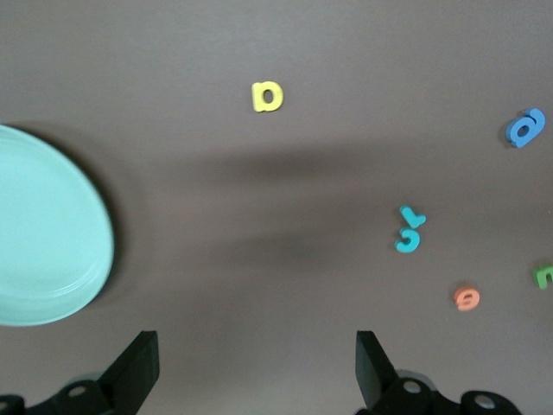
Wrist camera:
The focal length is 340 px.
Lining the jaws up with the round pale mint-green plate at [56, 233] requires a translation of 20 cm left and 3 cm up.
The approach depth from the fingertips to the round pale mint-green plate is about 16 cm.
